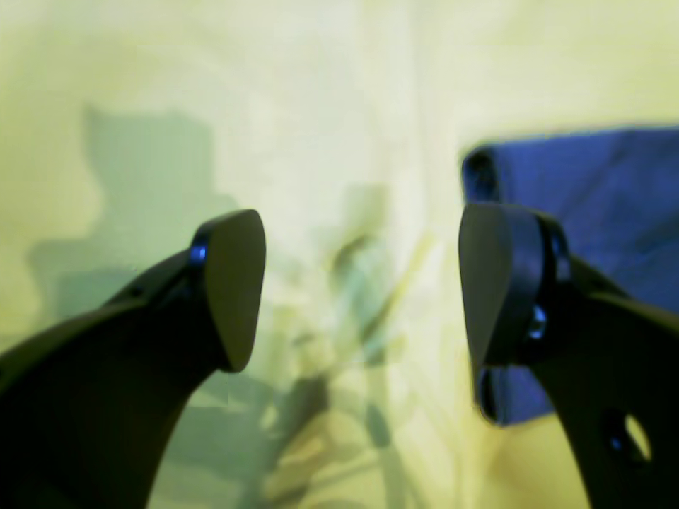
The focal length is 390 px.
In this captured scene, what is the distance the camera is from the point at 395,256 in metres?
0.174

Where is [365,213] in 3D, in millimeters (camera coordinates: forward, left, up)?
(173, -12, 18)

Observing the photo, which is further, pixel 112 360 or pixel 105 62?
pixel 105 62

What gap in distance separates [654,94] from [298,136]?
200 mm

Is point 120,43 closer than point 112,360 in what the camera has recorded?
No

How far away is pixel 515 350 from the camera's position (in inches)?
3.24

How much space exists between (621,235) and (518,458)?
129mm

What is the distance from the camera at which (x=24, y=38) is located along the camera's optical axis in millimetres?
146

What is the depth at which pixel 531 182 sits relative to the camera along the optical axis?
7.30 inches

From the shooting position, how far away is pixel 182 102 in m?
0.157

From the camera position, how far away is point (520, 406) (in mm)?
187

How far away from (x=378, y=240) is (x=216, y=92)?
90 mm

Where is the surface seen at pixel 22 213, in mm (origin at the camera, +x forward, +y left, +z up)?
(152, 117, 15)

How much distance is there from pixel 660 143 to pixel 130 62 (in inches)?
10.28

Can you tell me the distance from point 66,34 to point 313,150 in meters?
0.098

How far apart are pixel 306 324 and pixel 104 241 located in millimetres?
85

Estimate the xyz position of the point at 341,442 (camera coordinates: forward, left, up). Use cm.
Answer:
(17.3, -0.1, -8.5)

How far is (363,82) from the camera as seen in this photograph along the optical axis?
0.174 meters

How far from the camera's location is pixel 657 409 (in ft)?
0.177

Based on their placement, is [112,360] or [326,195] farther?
[326,195]

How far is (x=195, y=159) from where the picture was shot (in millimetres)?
159
